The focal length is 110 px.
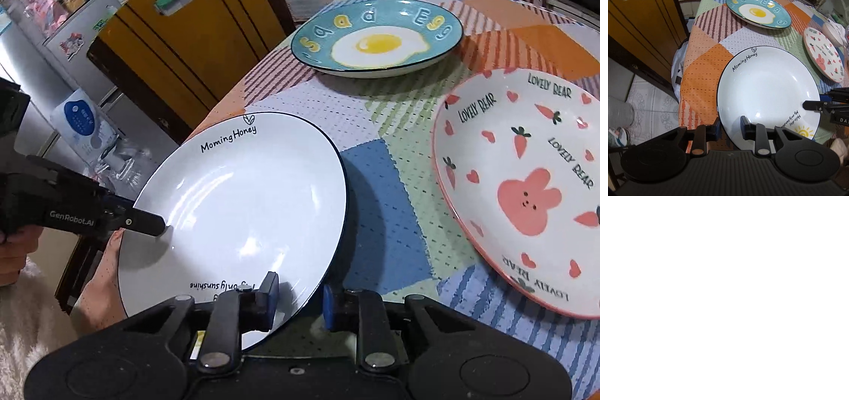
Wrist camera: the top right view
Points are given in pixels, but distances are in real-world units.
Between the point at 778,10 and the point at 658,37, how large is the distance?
440 mm

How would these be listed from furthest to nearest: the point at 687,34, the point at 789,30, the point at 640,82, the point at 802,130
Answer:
the point at 640,82, the point at 687,34, the point at 789,30, the point at 802,130

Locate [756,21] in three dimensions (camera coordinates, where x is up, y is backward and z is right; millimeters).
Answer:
(188, -246, 71)

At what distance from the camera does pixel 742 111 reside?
0.173 meters

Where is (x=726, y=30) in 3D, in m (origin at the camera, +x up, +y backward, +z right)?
(0.146, -0.233, -0.007)

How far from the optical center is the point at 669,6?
1.021 ft

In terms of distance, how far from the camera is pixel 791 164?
1.75 inches

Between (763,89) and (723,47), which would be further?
(723,47)

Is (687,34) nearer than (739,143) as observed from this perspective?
No

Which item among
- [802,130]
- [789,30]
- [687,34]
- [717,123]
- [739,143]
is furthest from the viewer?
[687,34]

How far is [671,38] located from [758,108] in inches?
18.95

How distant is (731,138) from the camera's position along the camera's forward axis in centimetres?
14.0

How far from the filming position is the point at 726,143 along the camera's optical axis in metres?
0.165

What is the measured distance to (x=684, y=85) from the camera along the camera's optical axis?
190 millimetres

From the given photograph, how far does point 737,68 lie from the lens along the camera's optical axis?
183 millimetres

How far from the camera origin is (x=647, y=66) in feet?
0.911

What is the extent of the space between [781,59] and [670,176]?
0.230m

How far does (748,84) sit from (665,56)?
0.399m

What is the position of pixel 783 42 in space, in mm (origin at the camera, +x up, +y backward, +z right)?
(131, -245, 139)

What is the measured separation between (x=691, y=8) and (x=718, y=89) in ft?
4.656

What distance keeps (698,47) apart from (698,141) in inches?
7.62

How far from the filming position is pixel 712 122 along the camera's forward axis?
17.3 centimetres

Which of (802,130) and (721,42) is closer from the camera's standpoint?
(802,130)
